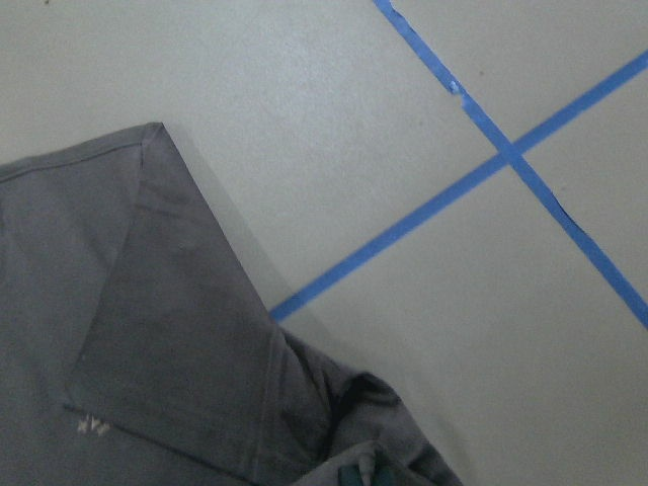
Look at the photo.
Prompt: Range to the spot at pixel (x=21, y=313) in inches? Format: JSON
Response: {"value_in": 12.8}

Prompt: How do the spot at pixel (x=7, y=367) and the spot at pixel (x=309, y=452) compare, which is closer to the camera? Format: JSON
Response: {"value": "spot at pixel (x=309, y=452)"}

Prompt: What's the depth of the spot at pixel (x=134, y=216) in this frame in inches? Format: JSON
Response: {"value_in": 13.0}

Prompt: How far off is the spot at pixel (x=206, y=269) from whoever took this picture in inches? Format: JSON
Response: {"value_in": 12.4}

Prompt: What's the camera depth reading for the spot at pixel (x=37, y=164) in inches? Format: JSON
Response: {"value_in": 13.8}

